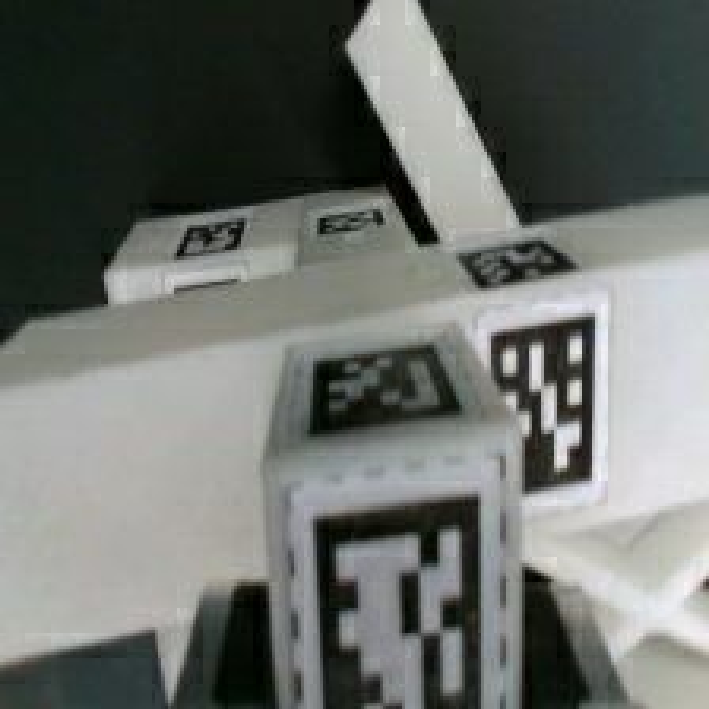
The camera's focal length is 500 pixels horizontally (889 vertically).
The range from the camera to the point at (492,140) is 18.3 centimeters.
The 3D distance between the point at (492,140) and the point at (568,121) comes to 2.8 centimeters.
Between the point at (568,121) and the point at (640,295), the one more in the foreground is the point at (640,295).
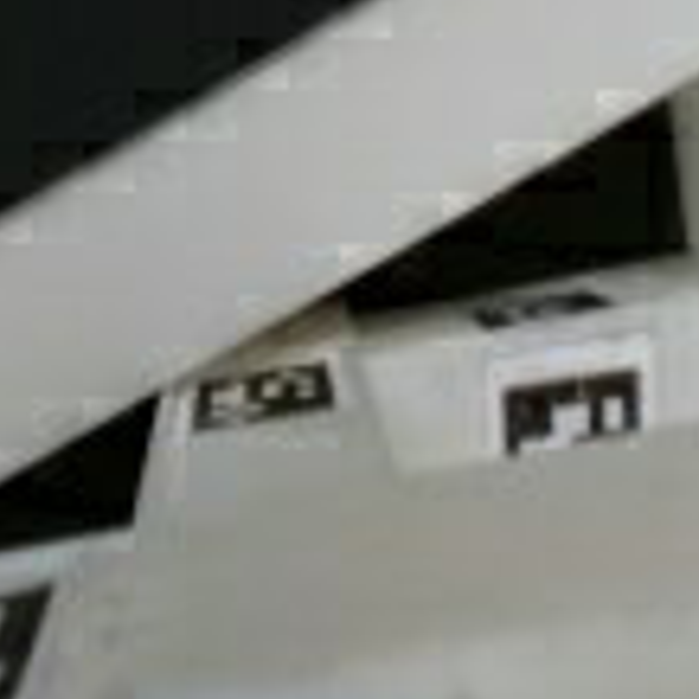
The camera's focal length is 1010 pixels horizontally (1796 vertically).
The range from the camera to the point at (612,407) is 15.8 centimeters.
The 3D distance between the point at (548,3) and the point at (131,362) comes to 6.8 centimeters.
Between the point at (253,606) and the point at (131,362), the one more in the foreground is the point at (253,606).
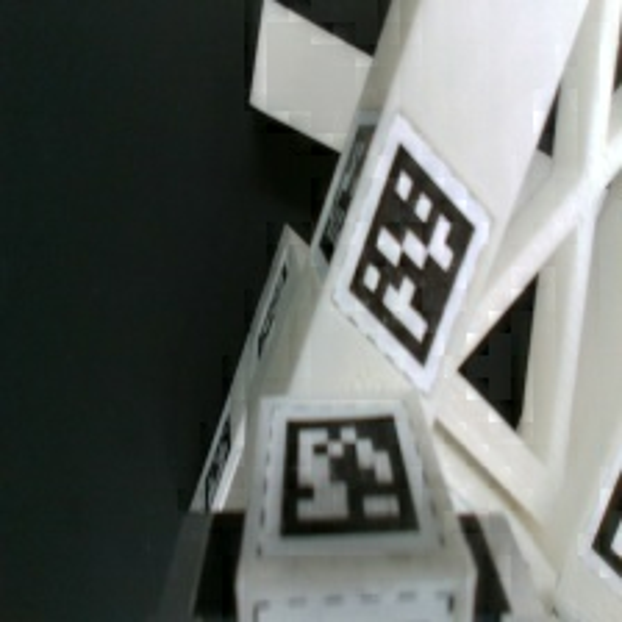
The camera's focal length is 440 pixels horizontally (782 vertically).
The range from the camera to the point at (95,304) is 18.2 centimeters.
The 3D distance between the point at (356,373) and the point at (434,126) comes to 3.8 centimeters.
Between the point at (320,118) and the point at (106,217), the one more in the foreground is the point at (320,118).
